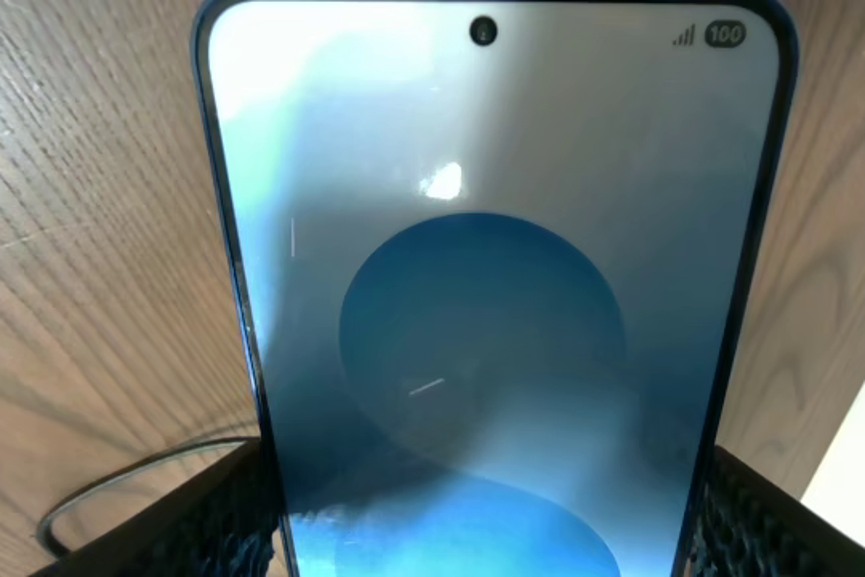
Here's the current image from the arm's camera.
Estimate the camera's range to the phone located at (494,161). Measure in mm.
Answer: 70 mm
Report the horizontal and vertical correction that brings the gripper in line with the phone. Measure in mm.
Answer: 2 mm right; 57 mm up
